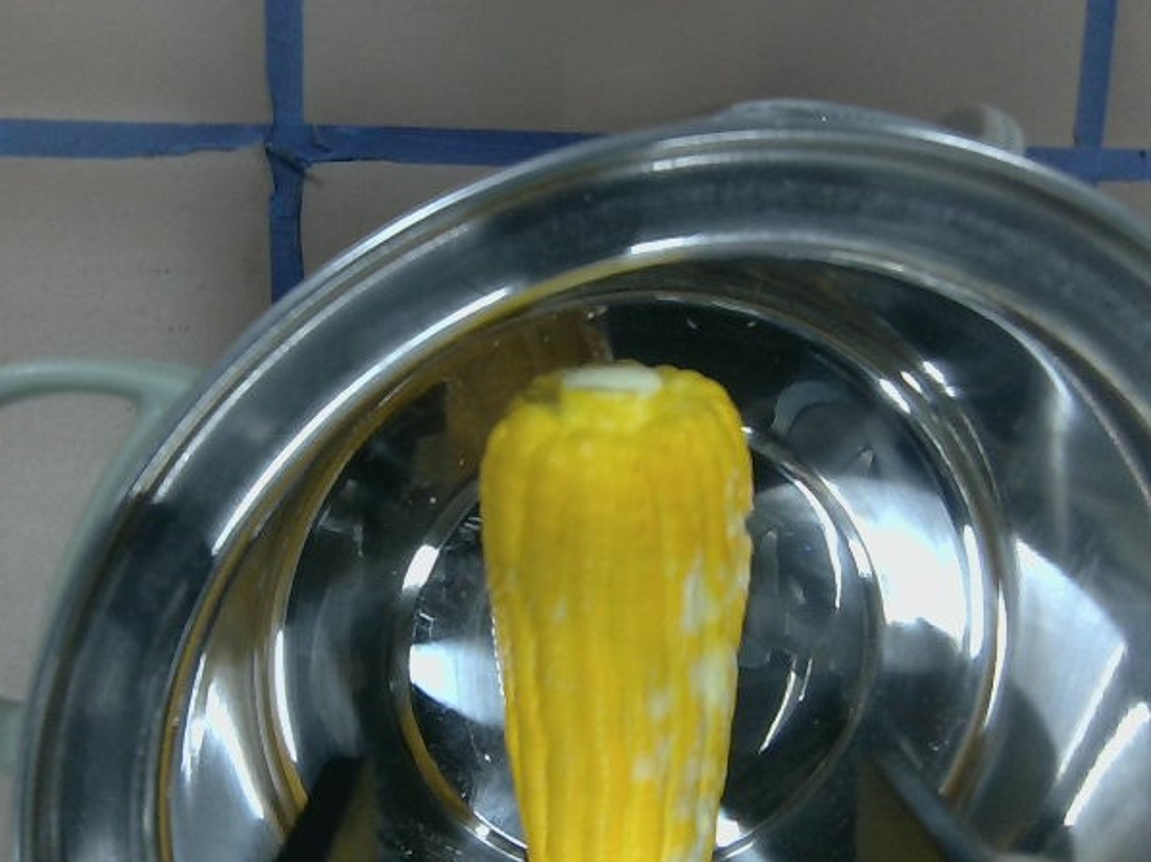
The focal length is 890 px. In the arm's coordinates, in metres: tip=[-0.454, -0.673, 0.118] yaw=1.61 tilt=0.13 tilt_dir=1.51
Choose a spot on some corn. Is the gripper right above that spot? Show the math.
Corn: pixel (618, 470)
Spot straight below the gripper: (584, 724)
Error right in the image ≈ 0.006 m
Error up in the image ≈ 0.054 m
Image right, in the arm's axes = (cos(yaw), sin(yaw)) = (cos(1.61), sin(1.61)) = (-0.039, 0.999)
Image up, in the arm's axes = (-sin(yaw), cos(yaw)) = (-0.999, -0.039)
Move = error right × image right + error up × image up = 0.006 × (-0.039, 0.999) + 0.054 × (-0.999, -0.039) = (-0.054, 0.004) m
Target = tip + move = (-0.454, -0.673) + (-0.054, 0.004) = (-0.508, -0.669) m
Length of the move = √((-0.054)² + 0.004²) = 0.054 m
Lined up (within 0.02 m)? 0.054 ≥ 0.02, so no
